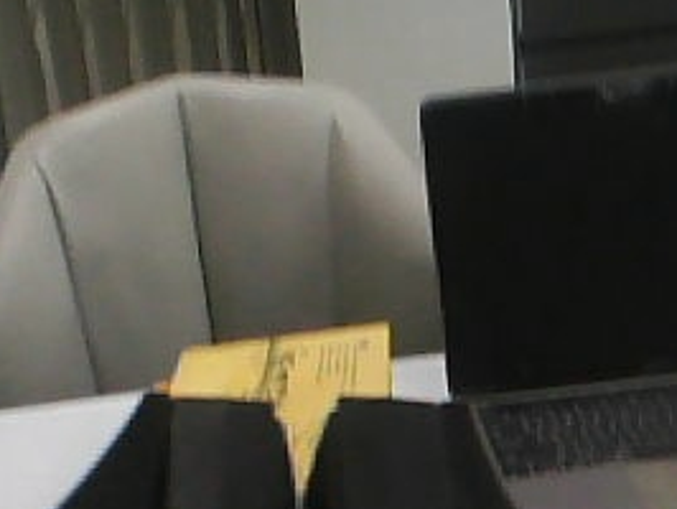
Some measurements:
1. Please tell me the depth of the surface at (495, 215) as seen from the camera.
roughly 85.7 centimeters
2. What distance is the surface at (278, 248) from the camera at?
roughly 121.6 centimeters
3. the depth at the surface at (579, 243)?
roughly 86.4 centimeters
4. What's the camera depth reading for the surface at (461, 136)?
roughly 84.6 centimeters
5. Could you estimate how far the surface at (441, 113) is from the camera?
roughly 84.1 centimeters
